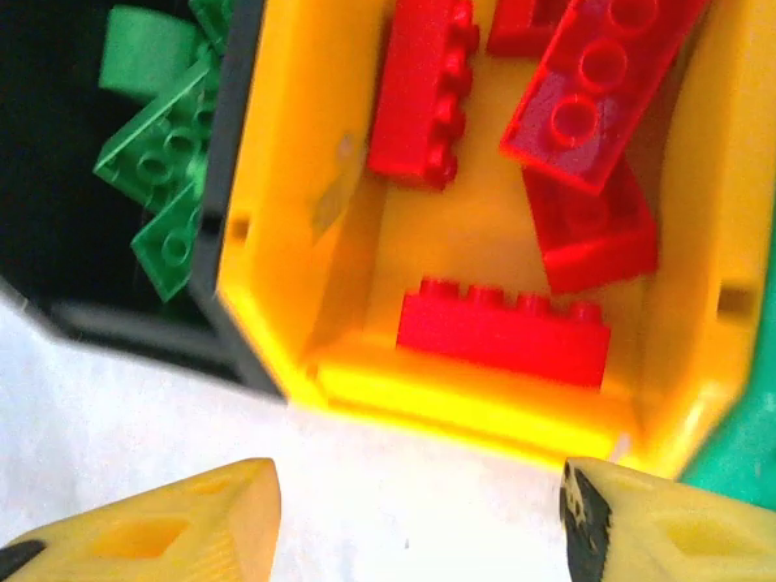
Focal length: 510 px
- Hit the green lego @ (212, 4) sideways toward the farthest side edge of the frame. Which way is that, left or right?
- Right.
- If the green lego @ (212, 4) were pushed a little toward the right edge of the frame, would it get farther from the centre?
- No.
